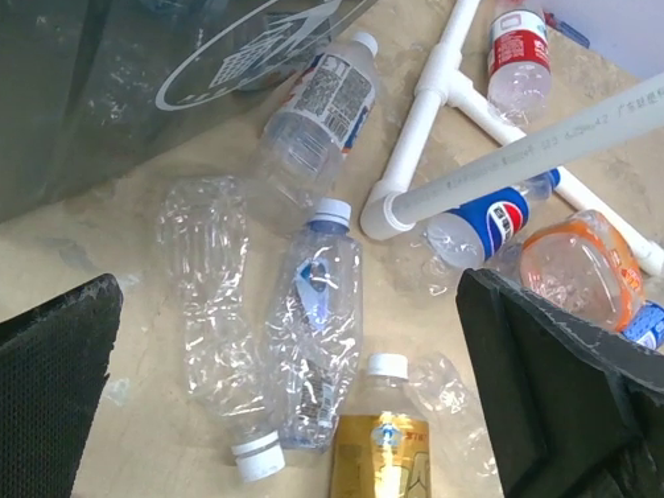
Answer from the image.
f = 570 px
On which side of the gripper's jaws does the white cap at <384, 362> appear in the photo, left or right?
Right
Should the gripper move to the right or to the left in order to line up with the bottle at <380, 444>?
Right
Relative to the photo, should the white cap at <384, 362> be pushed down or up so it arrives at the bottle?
Down
